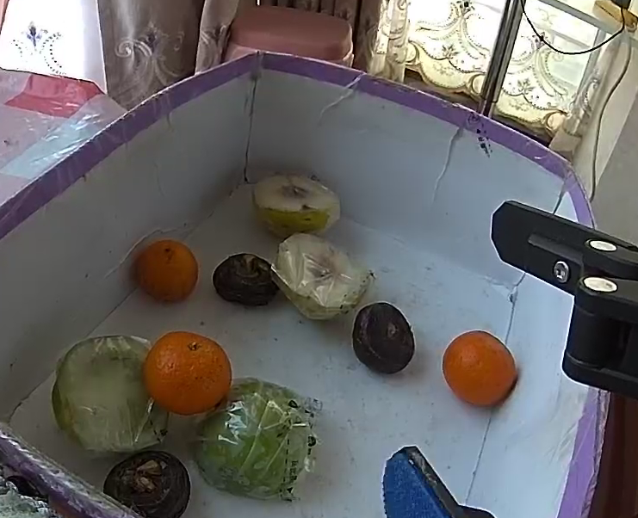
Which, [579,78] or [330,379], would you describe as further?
[579,78]

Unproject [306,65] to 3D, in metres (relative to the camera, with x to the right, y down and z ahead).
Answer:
(-0.004, -0.139, 0.368)

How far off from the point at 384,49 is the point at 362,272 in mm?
1519

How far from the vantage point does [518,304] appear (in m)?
0.38

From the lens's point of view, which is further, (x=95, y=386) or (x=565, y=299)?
(x=565, y=299)

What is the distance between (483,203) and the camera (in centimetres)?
38.0

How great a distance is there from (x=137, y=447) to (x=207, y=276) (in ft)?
0.47

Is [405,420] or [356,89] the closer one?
[405,420]

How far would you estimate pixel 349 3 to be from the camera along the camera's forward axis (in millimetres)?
1428

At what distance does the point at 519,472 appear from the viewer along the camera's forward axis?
21.0 centimetres

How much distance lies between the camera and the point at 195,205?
0.37 metres

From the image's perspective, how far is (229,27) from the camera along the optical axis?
1107 millimetres

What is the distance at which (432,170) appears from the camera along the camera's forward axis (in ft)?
1.26

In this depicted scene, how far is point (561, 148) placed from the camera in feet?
5.44

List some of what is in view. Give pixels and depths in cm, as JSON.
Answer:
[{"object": "purple-rimmed box", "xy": [361, 89], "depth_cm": 37.2}]

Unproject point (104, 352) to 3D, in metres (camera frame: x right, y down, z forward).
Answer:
(-0.104, 0.045, 0.242)

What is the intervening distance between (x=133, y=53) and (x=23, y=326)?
1.00 meters

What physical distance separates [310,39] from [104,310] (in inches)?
38.31
